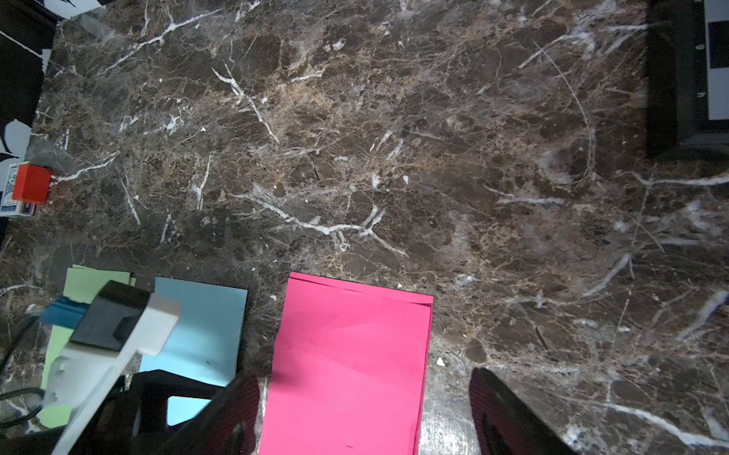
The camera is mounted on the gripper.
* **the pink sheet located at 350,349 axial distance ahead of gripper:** 109 mm
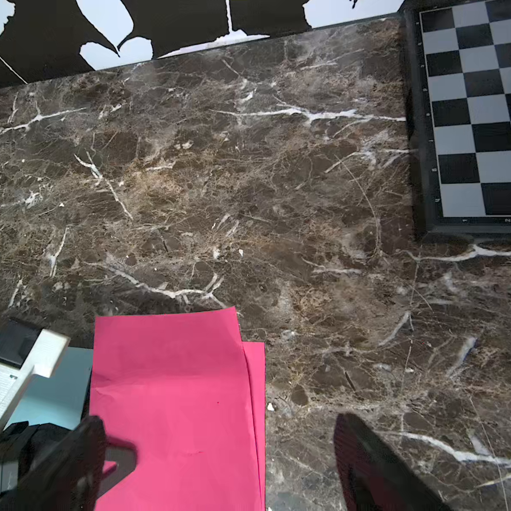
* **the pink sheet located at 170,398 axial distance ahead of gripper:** 103 mm
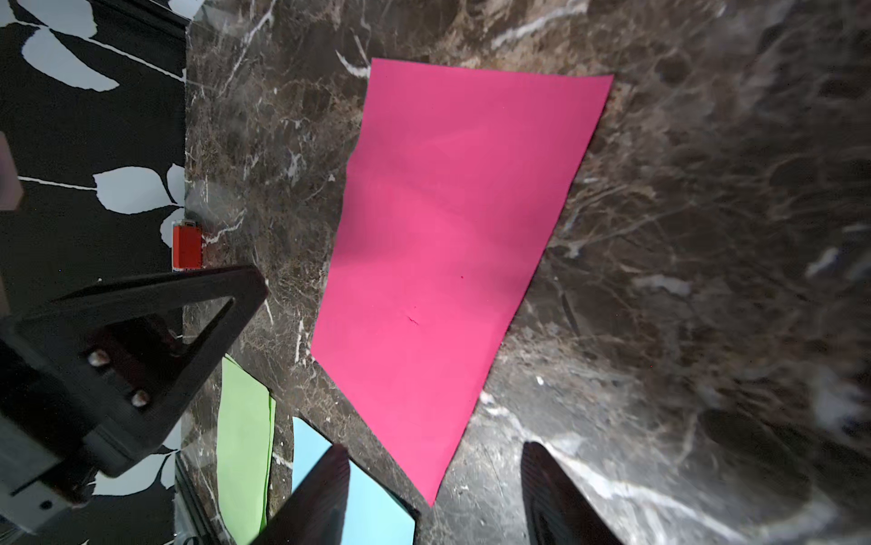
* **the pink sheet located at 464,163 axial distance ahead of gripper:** 101 mm
